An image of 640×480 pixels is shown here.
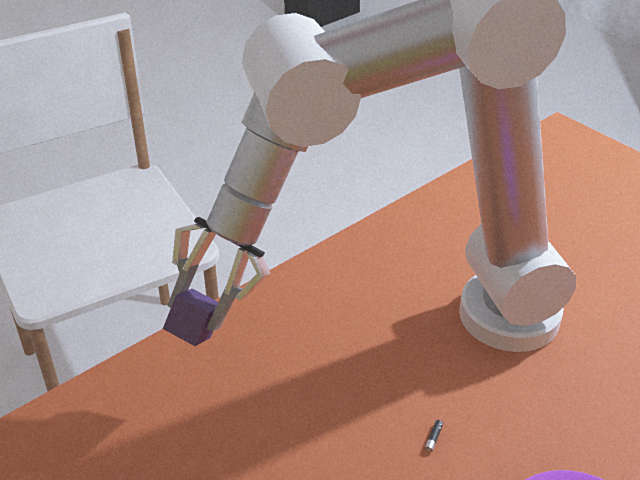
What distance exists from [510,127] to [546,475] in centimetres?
39.7

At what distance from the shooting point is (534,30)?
2.721ft

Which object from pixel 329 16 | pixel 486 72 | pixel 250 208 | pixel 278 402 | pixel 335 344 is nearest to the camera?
pixel 486 72

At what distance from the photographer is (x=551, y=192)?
55.77 inches

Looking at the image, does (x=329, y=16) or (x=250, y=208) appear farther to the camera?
(x=329, y=16)

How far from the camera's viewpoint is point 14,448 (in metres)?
1.014

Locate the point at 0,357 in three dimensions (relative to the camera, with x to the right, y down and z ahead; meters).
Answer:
(-0.833, 0.306, 2.205)

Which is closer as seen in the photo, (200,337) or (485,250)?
(200,337)

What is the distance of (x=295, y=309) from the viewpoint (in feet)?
3.934

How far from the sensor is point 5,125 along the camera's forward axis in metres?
1.831

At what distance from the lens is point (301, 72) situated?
34.28 inches

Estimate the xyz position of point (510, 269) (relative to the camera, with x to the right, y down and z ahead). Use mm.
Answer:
(241, 37, 1071)

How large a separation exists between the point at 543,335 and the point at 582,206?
347 mm

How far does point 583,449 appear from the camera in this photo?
1.016 meters

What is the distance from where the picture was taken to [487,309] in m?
1.150

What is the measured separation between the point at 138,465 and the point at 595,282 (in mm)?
697

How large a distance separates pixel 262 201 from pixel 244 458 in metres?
0.309

